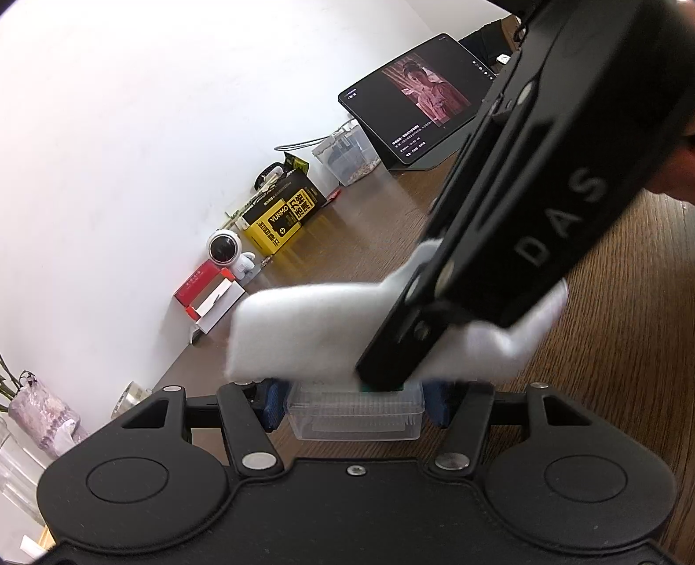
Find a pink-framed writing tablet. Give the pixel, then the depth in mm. Not in the image
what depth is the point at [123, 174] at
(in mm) Around 588 mm
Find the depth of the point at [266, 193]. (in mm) Around 707 mm
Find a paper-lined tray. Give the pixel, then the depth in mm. Not in view
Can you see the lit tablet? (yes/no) Yes
